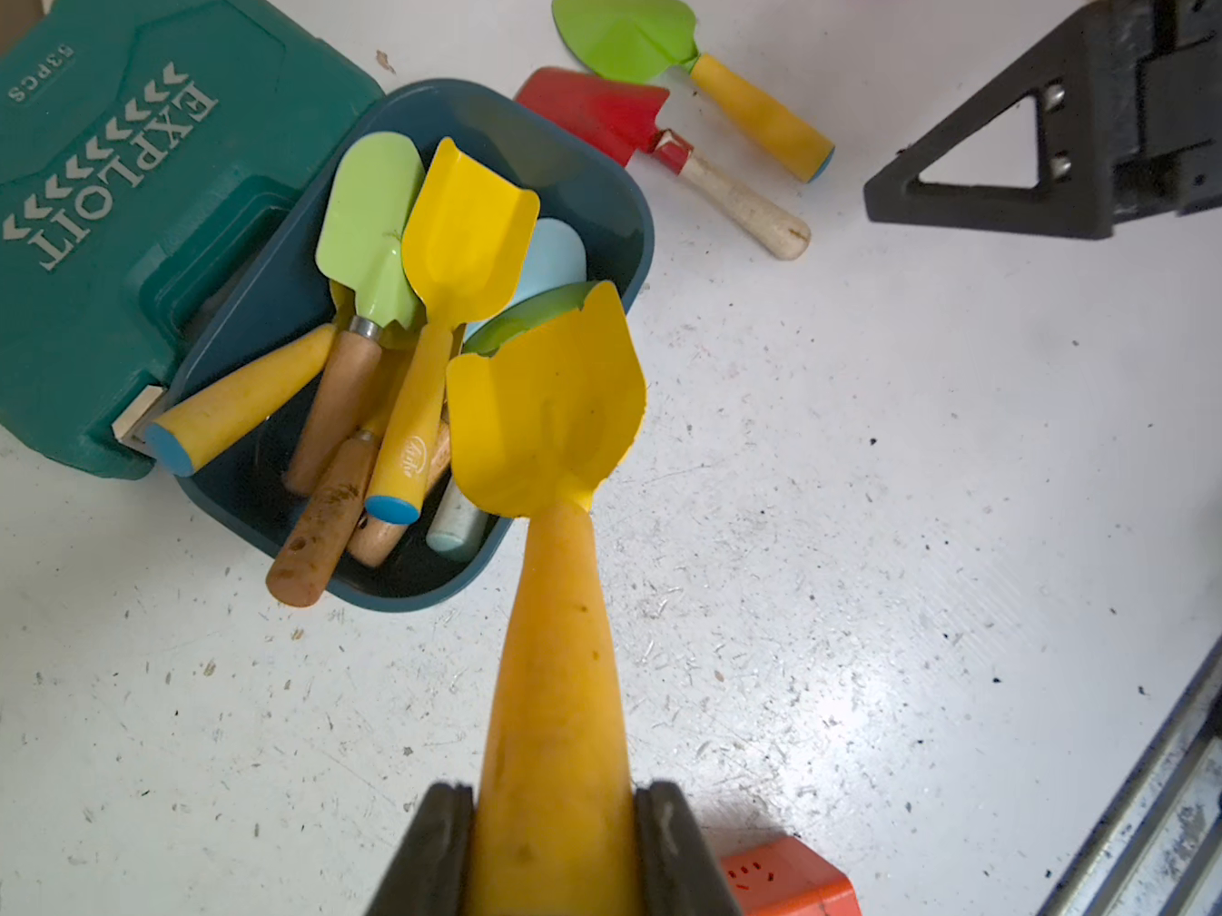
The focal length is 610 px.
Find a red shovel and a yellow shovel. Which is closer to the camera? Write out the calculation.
Red shovel: pixel (600, 110), depth ≈ 37.8 cm
Yellow shovel: pixel (474, 215), depth ≈ 34.1 cm
Comparison: 34.1 < 37.8
Closer: yellow shovel
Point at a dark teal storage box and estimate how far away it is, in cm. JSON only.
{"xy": [280, 302], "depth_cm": 30.7}
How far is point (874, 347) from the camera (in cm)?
38.1
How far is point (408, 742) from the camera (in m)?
0.312
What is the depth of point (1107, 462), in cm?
37.5
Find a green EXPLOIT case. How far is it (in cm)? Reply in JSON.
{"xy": [50, 219], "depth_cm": 29.9}
